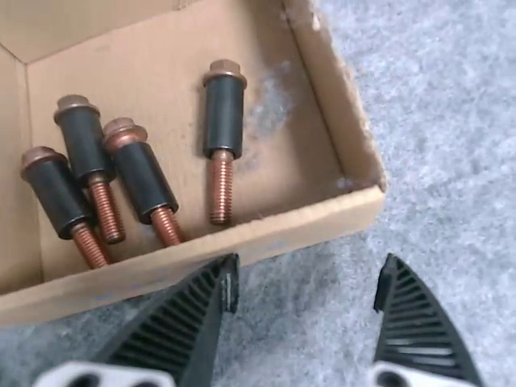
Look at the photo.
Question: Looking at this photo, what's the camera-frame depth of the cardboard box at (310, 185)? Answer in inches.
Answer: About 6.3 inches.

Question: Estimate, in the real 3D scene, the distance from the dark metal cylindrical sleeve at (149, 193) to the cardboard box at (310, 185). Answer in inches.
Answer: About 2.8 inches.

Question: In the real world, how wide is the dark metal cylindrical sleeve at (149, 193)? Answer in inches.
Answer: About 0.7 inches.

